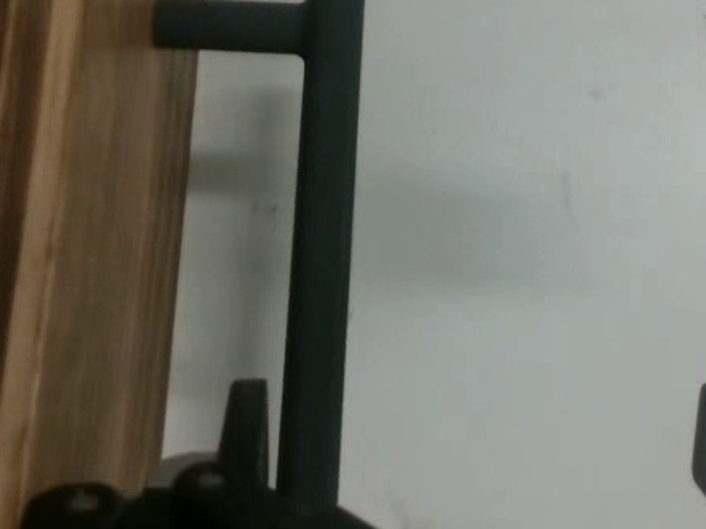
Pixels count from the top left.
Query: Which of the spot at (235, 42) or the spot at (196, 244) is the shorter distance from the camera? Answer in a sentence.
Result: That's the spot at (235, 42).
